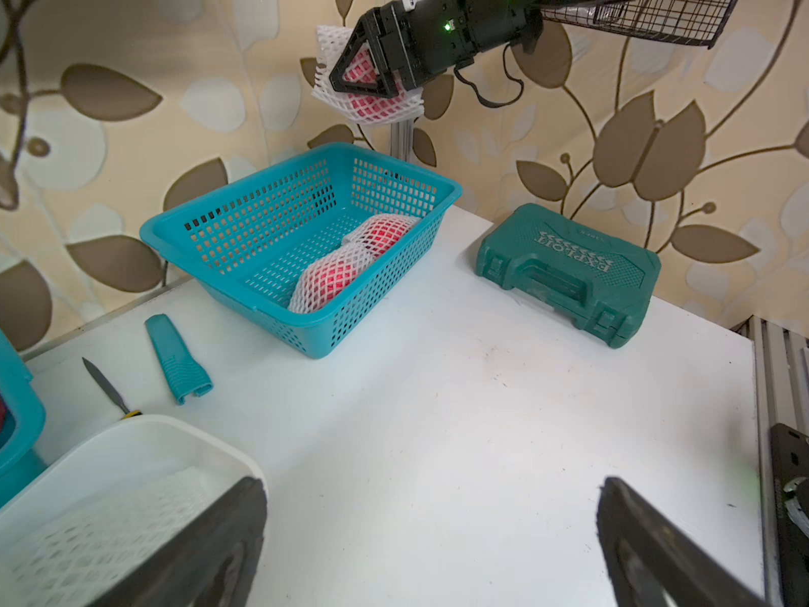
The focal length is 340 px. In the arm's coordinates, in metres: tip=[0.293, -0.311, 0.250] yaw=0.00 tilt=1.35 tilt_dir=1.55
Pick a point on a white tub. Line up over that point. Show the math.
White tub: at (158, 436)
Where the gripper would land: below the image
Error right in the image ≈ -0.204 m
Error up in the image ≈ 0.103 m
Image right, in the arm's axes = (cos(yaw), sin(yaw)) = (cos(0.00), sin(0.00)) = (1.000, 0.000)
Image up, in the arm's axes = (-sin(yaw), cos(yaw)) = (0.000, 1.000)
Move = error right * image right + error up * image up = -0.204 * (1.000, 0.000) + 0.103 * (0.000, 1.000) = (-0.204, 0.103) m
Target = tip + move = (0.293, -0.311) + (-0.204, 0.103) = (0.089, -0.208) m
Distance to move = sqrt((-0.204)^2 + 0.103^2) = 0.229 m
Already lined up (within 0.02 m)? 0.229 >= 0.02, so no
